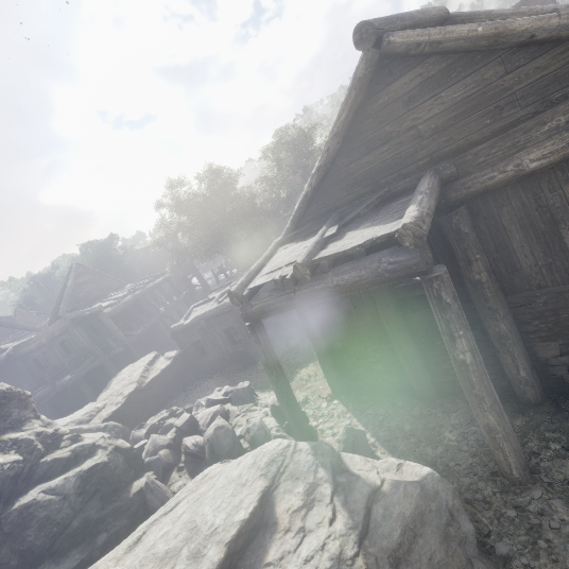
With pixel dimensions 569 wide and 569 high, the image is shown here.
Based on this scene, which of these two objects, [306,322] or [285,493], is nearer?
[285,493]

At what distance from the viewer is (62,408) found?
2206 cm

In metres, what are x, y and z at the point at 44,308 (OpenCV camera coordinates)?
(-41.76, 4.13, 57.63)

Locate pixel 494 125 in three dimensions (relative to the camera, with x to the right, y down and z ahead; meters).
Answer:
(3.60, -2.74, 5.94)

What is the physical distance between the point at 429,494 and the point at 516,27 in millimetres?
7122

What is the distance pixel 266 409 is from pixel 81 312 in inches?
627

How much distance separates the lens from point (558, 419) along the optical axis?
6.54m

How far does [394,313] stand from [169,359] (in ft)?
40.6

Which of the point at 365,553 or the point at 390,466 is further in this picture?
the point at 390,466

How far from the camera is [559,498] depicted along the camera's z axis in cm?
536

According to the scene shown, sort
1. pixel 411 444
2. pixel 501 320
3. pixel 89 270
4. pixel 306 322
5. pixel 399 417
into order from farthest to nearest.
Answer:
1. pixel 89 270
2. pixel 306 322
3. pixel 399 417
4. pixel 411 444
5. pixel 501 320

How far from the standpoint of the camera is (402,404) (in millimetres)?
8727

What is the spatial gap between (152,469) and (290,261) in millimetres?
6846

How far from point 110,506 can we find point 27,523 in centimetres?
169

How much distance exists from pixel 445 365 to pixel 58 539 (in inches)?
358

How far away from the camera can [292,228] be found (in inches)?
361

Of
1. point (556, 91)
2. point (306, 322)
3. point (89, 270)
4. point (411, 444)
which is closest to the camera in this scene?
point (556, 91)

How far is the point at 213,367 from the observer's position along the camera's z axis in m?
17.2

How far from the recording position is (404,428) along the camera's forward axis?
26.3 feet

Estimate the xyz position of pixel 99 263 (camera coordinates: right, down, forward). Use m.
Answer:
(-21.22, -2.37, 38.14)

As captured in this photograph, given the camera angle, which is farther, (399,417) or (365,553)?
(399,417)

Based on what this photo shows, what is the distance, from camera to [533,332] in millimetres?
6843

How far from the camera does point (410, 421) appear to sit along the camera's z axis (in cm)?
813
